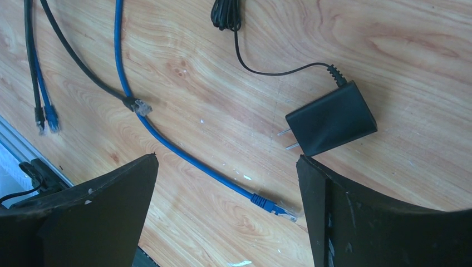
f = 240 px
How far is the adapter at x=333, y=120 from the end of the gripper fingers? Roughly is fine. Spell it out. seven centimetres
